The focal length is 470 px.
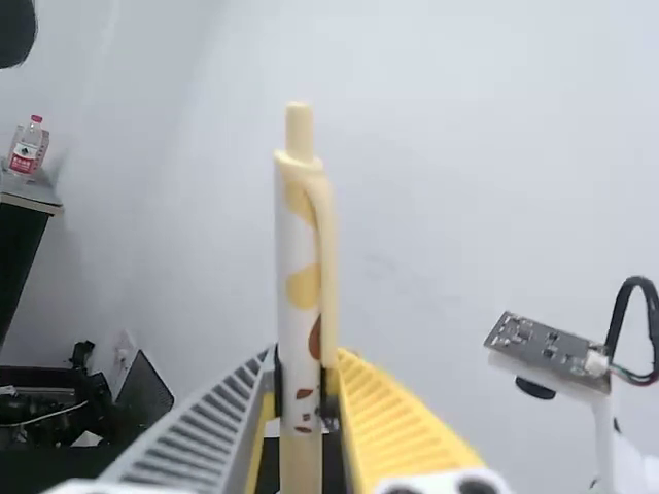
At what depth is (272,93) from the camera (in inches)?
38.46

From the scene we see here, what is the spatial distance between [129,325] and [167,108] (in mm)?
568

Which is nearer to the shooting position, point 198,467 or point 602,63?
point 198,467

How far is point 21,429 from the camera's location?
1.093 metres

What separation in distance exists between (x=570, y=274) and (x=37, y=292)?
1488mm

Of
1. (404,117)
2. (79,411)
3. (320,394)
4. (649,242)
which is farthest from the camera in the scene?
(79,411)

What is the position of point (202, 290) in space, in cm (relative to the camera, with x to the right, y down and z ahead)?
(-26.0, 11.2, 105.2)

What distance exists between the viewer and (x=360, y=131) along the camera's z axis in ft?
2.704

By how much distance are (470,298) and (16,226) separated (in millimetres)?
1272

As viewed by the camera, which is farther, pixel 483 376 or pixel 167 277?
pixel 167 277

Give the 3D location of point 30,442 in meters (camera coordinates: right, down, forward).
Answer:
(-0.663, 0.463, 1.078)

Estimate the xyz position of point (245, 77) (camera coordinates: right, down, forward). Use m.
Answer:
(-0.160, -0.360, 1.034)

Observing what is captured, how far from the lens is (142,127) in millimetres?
1270

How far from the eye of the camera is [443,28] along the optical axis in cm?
74.2

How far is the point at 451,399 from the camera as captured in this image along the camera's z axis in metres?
0.671

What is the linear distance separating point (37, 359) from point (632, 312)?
1.500 m

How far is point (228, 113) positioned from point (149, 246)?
40.2 centimetres

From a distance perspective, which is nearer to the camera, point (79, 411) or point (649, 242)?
point (649, 242)

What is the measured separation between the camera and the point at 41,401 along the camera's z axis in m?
1.167

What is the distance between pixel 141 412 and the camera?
3.612 ft

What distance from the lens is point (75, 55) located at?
4.617ft

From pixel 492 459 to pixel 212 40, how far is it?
1.033 meters

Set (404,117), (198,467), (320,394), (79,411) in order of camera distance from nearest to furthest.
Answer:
(198,467) → (320,394) → (404,117) → (79,411)
